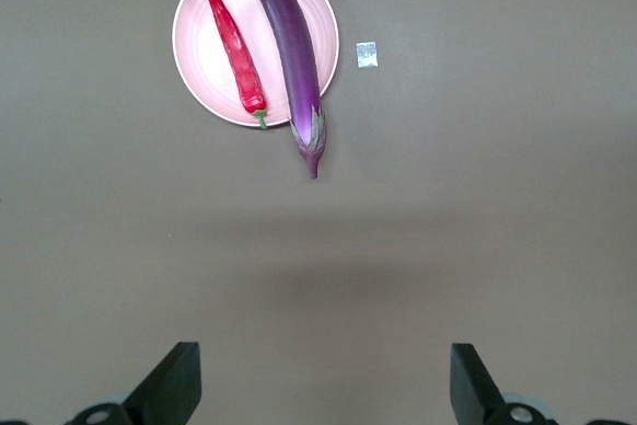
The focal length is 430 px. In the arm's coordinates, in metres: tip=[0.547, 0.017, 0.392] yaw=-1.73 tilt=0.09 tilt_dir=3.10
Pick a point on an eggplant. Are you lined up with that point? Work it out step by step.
Eggplant: at (290, 39)
Where the gripper would land: (342, 186)
Offset right in the image: about -0.051 m
Offset up in the image: about 0.174 m
Image right, in the arm's axes = (cos(yaw), sin(yaw)) = (cos(-1.73), sin(-1.73)) = (-0.159, -0.987)
Image up, in the arm's axes = (-sin(yaw), cos(yaw)) = (0.987, -0.159)
Move = offset right * image right + offset up * image up = -0.051 * (-0.159, -0.987) + 0.174 * (0.987, -0.159) = (0.180, 0.023) m
Target = tip + move = (0.547, 0.017) + (0.180, 0.023) = (0.727, 0.040) m
Length of the move = sqrt(0.180^2 + 0.023^2) = 0.181 m
Lined up (within 0.02 m)? 0.181 >= 0.02, so no
